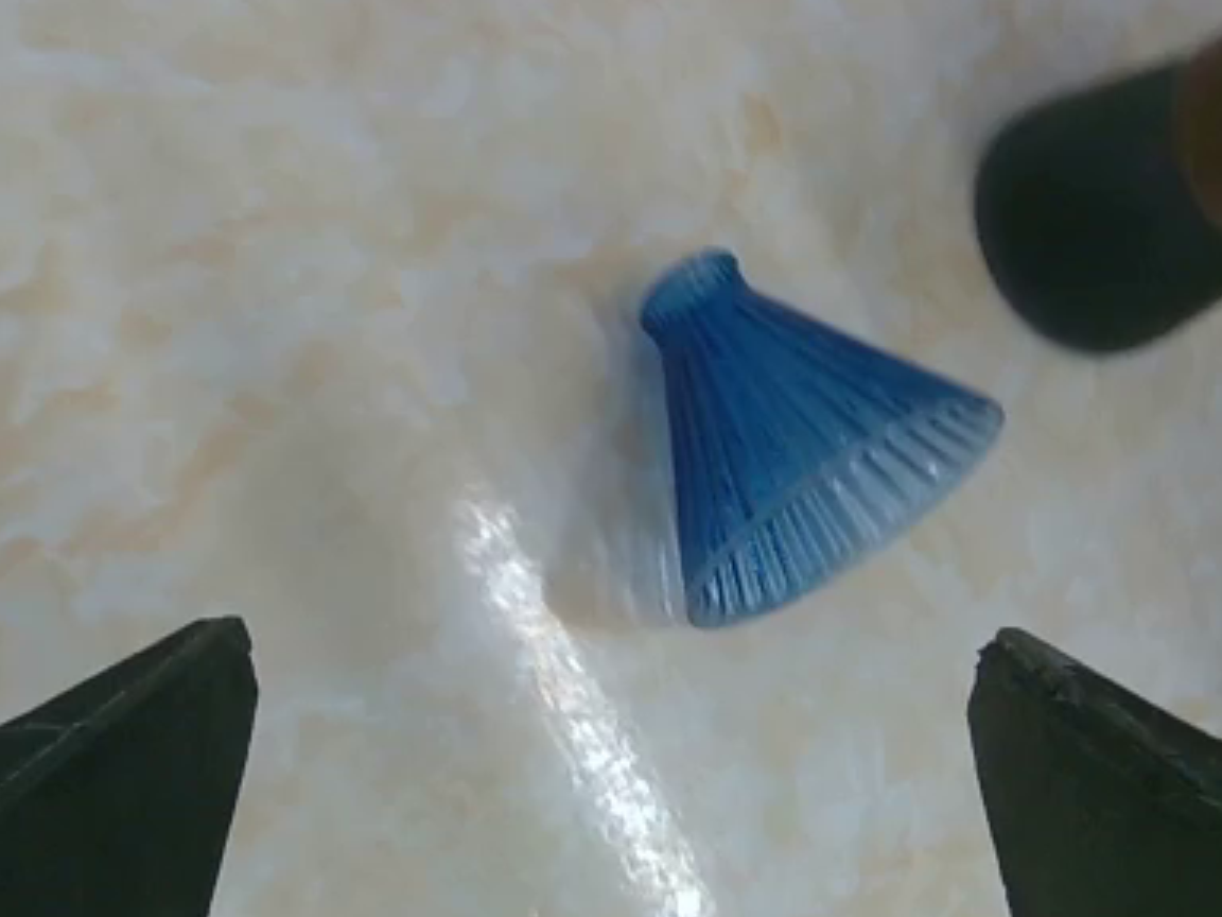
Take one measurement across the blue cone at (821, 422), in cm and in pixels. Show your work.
Real size ≈ 7.6 cm
Edges: (672, 445), (980, 398)
Size in the image = √((980 - 672)² + (445 - 398)²) = 312 px
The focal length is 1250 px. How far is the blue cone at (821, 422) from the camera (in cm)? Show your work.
Depth = focal length · real size / size in the image = 1250 · 7.6 / 312 = 30.4 cm
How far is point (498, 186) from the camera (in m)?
0.341
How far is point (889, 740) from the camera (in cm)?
36.3
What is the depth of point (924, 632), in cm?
37.5
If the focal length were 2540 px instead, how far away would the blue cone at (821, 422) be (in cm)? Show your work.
Depth = focal length · real size / size in the image = 2540 · 7.6 / 312 = 61.9 cm
